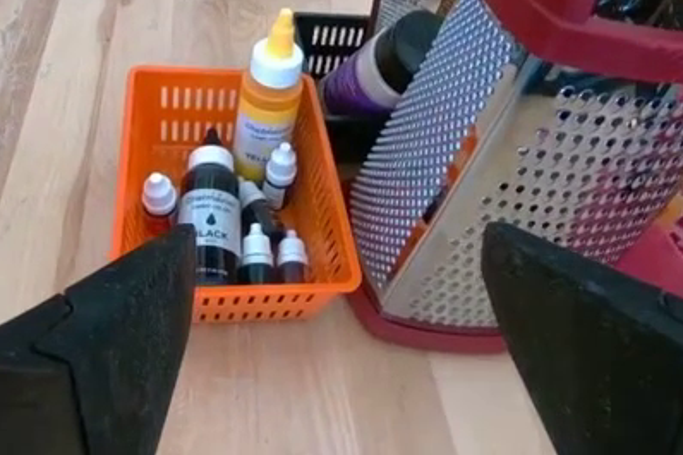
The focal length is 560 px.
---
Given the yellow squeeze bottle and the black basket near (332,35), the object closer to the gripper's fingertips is the yellow squeeze bottle.
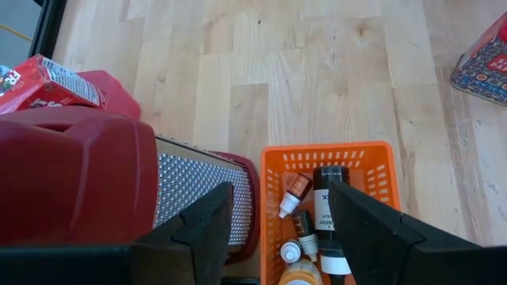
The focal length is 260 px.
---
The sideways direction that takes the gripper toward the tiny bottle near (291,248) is right.
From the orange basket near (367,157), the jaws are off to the left as seen in the photo.
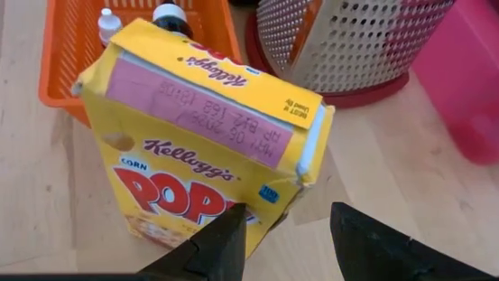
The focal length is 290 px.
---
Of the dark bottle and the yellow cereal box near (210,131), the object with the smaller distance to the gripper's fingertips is the yellow cereal box.
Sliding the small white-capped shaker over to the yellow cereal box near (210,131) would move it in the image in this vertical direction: down.
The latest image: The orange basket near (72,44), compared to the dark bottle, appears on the left side in the image.
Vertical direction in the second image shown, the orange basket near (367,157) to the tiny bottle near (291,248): down.
